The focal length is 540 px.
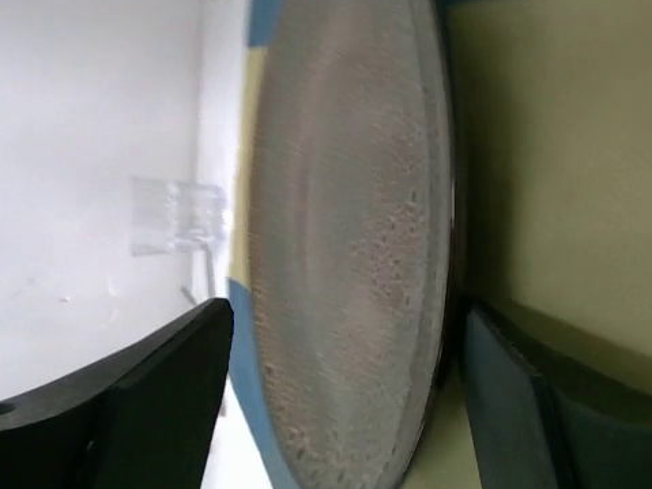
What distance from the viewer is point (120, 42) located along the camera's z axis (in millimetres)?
716

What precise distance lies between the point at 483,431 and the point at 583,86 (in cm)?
8.0

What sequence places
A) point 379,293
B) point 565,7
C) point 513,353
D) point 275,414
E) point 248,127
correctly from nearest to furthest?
point 513,353 → point 565,7 → point 379,293 → point 275,414 → point 248,127

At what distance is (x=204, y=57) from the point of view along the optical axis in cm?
73.1

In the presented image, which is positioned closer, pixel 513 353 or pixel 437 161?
pixel 513 353

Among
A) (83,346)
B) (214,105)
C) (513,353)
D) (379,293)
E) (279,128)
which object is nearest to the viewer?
(513,353)

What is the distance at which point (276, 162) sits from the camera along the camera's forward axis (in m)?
0.320

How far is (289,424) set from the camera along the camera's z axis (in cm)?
27.5

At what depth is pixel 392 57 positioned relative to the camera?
0.192 meters

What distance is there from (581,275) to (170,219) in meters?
0.486

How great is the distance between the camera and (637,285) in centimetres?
10.4

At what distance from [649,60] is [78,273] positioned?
0.813 m

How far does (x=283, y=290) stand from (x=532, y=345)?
221 mm

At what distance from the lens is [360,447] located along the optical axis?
20.8 cm

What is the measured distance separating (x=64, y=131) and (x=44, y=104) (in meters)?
0.040

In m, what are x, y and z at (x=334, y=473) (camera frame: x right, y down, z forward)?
(0.004, 0.094, 0.221)

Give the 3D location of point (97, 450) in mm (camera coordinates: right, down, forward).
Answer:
(-32, 29, 77)

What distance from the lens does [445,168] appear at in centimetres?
12.7

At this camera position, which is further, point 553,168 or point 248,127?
point 248,127

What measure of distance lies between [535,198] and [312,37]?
0.174 meters

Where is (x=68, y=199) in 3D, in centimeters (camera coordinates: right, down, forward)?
(-35.3, -6.2, 75.9)

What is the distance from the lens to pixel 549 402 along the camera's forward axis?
7.6 cm

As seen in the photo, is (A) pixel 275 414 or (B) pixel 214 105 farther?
(B) pixel 214 105
